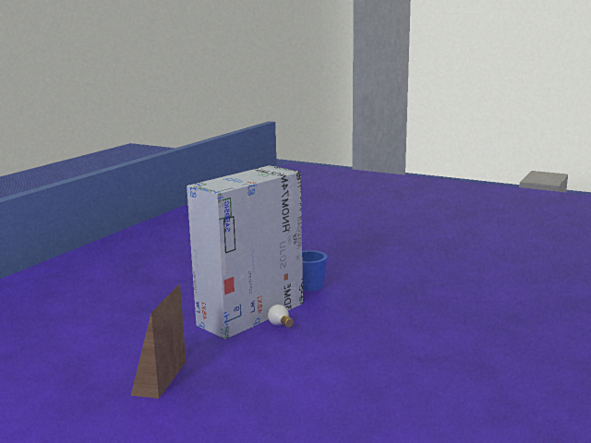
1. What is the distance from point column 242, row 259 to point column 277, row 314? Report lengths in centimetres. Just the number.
8.5
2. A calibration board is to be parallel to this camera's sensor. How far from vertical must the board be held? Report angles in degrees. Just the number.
18
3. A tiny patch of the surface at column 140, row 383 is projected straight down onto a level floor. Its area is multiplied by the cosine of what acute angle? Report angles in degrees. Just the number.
90
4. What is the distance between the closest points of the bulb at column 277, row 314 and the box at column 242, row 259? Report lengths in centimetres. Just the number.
0.6
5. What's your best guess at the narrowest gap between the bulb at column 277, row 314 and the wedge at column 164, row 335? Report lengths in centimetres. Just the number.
12.6
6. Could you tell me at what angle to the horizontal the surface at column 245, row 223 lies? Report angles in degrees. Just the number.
90
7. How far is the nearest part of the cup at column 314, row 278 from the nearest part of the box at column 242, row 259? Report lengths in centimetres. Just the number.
2.9
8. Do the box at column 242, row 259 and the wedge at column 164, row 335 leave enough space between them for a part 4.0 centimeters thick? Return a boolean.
true
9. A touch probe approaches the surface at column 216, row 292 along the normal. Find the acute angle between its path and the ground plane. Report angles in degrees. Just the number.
0
